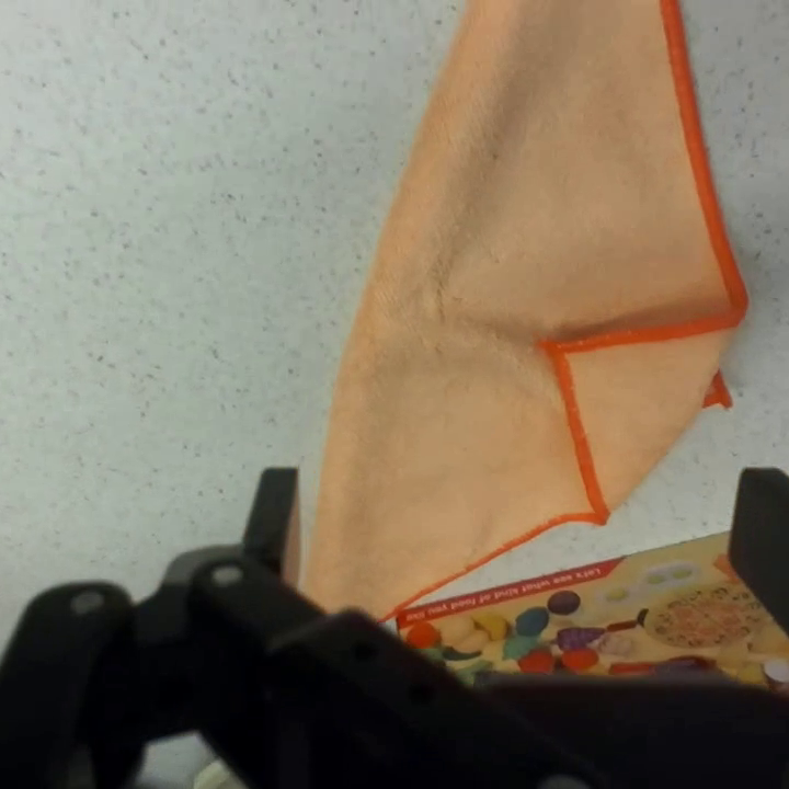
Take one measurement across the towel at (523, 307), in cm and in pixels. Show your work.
Real span ≈ 15.8 cm
Edges: (368, 280), (727, 344)
Span in the image = √((727 - 368)² + (344 - 280)²) = 365 px
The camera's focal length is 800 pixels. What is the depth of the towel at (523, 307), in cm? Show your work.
Depth = focal length · real span / span in the image = 800 · 15.8 / 365 = 34.6 cm
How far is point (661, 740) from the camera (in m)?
0.087
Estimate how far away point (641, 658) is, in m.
0.362
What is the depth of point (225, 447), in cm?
37.5
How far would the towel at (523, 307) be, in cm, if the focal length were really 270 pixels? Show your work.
Depth = focal length · real span / span in the image = 270 · 15.8 / 365 = 11.7 cm
